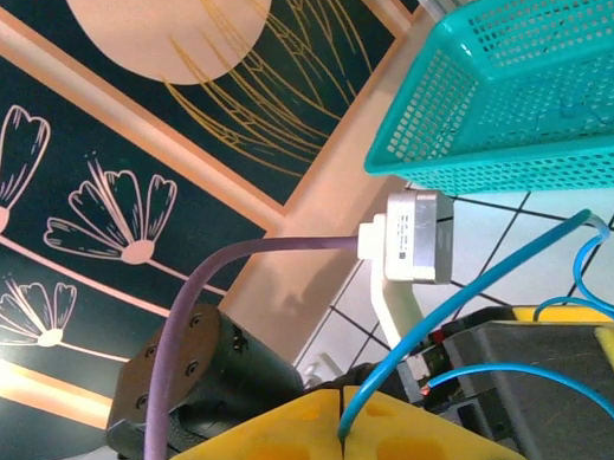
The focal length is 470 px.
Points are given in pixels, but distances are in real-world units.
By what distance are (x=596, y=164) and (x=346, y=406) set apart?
15.07 inches

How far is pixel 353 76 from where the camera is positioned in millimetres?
692

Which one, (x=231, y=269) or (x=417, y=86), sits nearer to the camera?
(x=417, y=86)

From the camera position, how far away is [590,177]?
15.80 inches

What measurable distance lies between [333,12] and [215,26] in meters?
0.169

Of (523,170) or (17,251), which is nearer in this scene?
(523,170)

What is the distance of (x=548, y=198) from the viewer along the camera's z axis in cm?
46.6

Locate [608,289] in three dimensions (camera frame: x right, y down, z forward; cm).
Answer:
(25.0, 4.9, 37.0)

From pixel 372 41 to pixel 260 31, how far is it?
0.171 metres

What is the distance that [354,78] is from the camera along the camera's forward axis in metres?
0.694

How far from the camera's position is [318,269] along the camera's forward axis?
728 mm

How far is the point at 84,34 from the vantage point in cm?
55.0

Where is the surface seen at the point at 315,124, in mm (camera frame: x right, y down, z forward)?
(13, -152, 684)

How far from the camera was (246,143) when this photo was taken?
2.131 ft

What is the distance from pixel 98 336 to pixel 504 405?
0.589 metres

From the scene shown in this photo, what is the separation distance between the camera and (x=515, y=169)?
17.15 inches

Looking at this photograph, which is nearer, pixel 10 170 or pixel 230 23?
pixel 10 170
